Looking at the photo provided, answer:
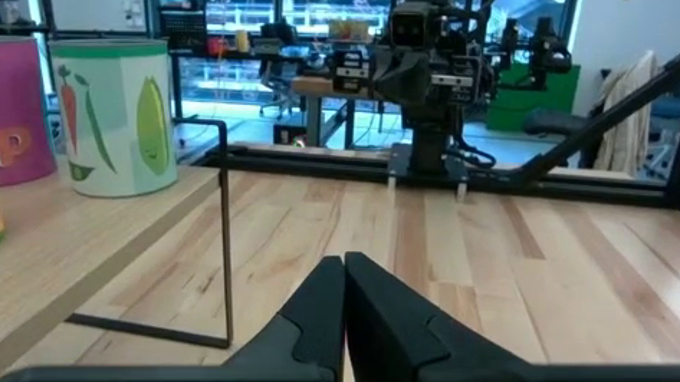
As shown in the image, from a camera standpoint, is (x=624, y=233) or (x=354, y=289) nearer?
(x=354, y=289)

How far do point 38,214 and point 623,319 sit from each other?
0.47 m

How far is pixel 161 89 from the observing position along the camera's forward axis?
0.25 metres

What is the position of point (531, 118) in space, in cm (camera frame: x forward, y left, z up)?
(261.1, -102.2, 39.2)

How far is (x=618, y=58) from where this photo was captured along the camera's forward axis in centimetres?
450.5

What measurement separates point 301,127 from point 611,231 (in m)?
2.27

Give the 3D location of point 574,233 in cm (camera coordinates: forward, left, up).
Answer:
(61.8, -29.5, -5.4)

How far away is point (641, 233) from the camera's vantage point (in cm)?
63.3

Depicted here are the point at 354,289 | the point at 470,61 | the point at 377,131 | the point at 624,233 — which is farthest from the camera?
the point at 377,131

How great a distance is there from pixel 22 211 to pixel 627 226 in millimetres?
697

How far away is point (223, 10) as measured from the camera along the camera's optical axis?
4.50 metres

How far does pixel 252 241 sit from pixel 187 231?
0.08 metres

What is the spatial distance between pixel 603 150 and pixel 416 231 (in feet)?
7.45

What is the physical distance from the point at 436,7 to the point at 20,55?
0.48 meters

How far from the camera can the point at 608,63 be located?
4531 millimetres

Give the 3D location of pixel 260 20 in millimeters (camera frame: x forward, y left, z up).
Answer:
(4499, 782, 1664)

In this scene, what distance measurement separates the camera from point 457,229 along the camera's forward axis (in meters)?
0.61

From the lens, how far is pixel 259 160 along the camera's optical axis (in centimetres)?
79.9

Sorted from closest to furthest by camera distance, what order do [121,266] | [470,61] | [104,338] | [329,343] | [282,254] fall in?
1. [329,343]
2. [121,266]
3. [104,338]
4. [282,254]
5. [470,61]

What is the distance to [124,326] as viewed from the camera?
371mm

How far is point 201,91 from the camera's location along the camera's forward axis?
4888mm

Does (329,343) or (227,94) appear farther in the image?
(227,94)

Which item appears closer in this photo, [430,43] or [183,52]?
[430,43]
